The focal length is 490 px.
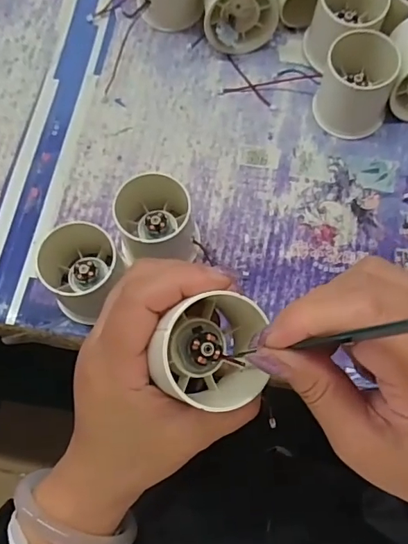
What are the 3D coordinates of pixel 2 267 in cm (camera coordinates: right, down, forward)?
(-14.7, -0.1, 37.1)

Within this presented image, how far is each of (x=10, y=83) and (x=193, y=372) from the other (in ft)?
1.06

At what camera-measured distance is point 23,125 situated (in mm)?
418

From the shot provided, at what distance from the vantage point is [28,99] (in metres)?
0.43

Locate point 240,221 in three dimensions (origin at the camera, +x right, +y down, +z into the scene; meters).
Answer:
(0.028, -0.036, 0.376)

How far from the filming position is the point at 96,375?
0.22m

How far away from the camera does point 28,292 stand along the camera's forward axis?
1.188 feet

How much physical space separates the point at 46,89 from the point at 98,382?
0.981 feet

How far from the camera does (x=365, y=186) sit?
0.38 metres

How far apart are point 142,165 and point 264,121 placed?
4.05 inches

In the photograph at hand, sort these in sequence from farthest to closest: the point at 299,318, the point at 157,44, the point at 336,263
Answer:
the point at 157,44, the point at 336,263, the point at 299,318

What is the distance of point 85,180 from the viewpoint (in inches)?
15.65

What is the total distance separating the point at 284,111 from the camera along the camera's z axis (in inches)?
16.07

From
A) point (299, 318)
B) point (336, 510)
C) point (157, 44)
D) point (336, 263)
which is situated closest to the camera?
point (299, 318)

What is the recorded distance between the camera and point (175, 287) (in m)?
0.21

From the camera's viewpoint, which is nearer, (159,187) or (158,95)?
(159,187)

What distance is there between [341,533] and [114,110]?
0.36m

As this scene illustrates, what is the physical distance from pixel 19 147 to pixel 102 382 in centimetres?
26.2

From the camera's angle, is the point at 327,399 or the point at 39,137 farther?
the point at 39,137

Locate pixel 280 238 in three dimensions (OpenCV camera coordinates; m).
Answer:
(0.057, -0.023, 0.367)

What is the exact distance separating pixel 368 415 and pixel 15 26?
439mm

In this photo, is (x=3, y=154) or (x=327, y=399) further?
(x=3, y=154)

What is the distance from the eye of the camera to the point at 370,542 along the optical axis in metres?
0.30
